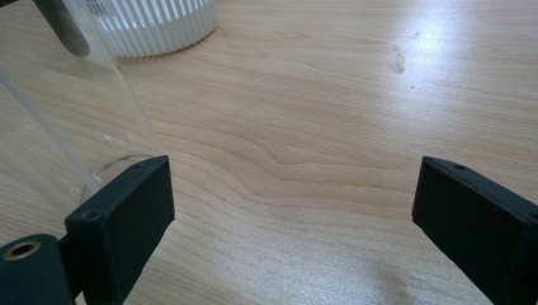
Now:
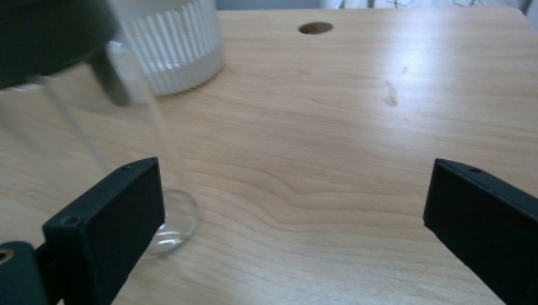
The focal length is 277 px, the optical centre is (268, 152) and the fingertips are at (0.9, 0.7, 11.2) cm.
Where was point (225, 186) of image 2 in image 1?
[200, 152]
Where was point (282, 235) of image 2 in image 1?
[256, 209]
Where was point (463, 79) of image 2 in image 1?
[484, 46]
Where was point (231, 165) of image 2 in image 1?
[210, 130]
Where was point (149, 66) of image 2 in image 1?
[131, 25]
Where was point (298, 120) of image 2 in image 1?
[291, 84]
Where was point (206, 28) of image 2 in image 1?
out of view
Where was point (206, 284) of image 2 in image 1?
[163, 258]
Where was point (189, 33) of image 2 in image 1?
out of view
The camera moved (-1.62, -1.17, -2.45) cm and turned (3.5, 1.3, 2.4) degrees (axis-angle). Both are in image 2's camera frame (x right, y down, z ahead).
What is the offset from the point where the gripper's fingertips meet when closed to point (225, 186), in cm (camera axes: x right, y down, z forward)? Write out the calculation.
In image 1: (200, 152)
Lens distortion: small
Corrected for the turn = (200, 152) rotated by (-3.5, -1.3, -2.4) degrees = (194, 172)
Shift in x = 194 − 225 = -31 px
Pixels from centre = 194 − 268 = -74 px
Depth = (focal length × move right − pixels from centre × move ahead) ÷ shift = (277 × (-1.62) − (-74) × (-2.45)) ÷ (-31) = (-448.74 − 181.3) ÷ (-31) = -630.04 ÷ (-31) = 20.3 cm
Right of the camera = (x − centre x) × depth ÷ focal length = (225 − 268) × 20.3 ÷ 277 = -3.2 cm
Down from the camera = (y − centre y) × depth ÷ focal length = (186 − 152) × 20.3 ÷ 277 = 2.5 cm
From the fingertips = (right, down, depth) − fingertips = (-3.2, 2.5, 20.3) − (0.9, 0.7, 11.2) = (-4.1, 1.8, 9.1) cm
If I closed now, would that point be between the fingertips? no
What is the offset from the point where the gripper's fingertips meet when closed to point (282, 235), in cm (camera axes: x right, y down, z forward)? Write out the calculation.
In image 1: (256, 209)
Lens distortion: small
Corrected for the turn = (256, 209) rotated by (-3.5, -1.3, -2.4) degrees = (252, 228)
Shift in x = 252 − 282 = -30 px
Pixels from centre = 252 − 268 = -16 px
Depth = (focal length × move right − pixels from centre × move ahead) ÷ shift = (277 × (-1.62) − (-16) × (-2.45)) ÷ (-30) = (-448.74 − 39.2) ÷ (-30) = -487.94 ÷ (-30) = 16.3 cm
Right of the camera = (x − centre x) × depth ÷ focal length = (282 − 268) × 16.3 ÷ 277 = 0.8 cm
Down from the camera = (y − centre y) × depth ÷ focal length = (235 − 152) × 16.3 ÷ 277 = 4.9 cm
From the fingertips = (right, down, depth) − fingertips = (0.8, 4.9, 16.3) − (0.9, 0.7, 11.2) = (-0.1, 4.2, 5.1) cm
If I closed now, would that point be between the fingertips? no
